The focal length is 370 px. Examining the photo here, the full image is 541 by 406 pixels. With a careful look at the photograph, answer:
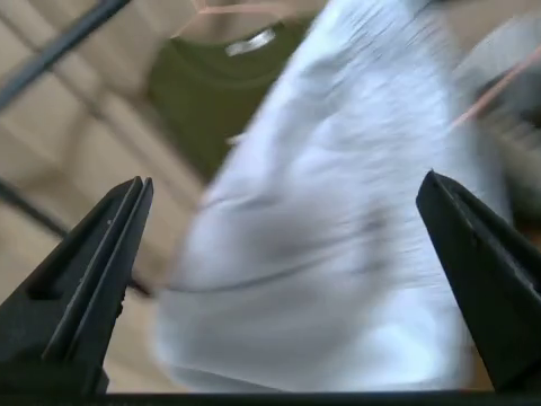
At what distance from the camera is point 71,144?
2.144ft

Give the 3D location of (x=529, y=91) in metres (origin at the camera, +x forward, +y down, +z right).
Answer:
(1.299, -0.388, 0.904)

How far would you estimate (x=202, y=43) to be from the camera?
63.4 cm

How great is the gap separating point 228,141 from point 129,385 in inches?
28.89

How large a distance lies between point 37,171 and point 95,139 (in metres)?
0.113

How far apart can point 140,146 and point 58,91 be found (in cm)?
17.3

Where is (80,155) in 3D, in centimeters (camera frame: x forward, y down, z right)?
(67.1, -9.0, -35.5)

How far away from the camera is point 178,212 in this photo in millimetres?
855

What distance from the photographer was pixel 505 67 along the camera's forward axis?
128.7 cm

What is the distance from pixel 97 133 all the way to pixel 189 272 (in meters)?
0.460

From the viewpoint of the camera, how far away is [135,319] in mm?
926

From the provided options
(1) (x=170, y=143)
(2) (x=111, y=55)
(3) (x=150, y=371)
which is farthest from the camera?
(3) (x=150, y=371)

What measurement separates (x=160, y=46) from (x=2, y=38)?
0.246 metres

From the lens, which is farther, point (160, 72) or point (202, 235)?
point (160, 72)

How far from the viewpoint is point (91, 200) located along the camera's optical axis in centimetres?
71.6

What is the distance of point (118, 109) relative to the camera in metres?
0.662

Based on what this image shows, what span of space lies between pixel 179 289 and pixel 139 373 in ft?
2.750

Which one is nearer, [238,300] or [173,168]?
[238,300]

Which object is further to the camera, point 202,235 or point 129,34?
point 129,34

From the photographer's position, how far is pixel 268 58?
2.000 feet

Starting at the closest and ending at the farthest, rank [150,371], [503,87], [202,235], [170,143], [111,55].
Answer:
[202,235], [111,55], [170,143], [150,371], [503,87]

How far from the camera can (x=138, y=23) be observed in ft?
2.106

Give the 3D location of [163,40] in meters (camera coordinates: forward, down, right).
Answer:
(0.671, -0.302, -0.197)
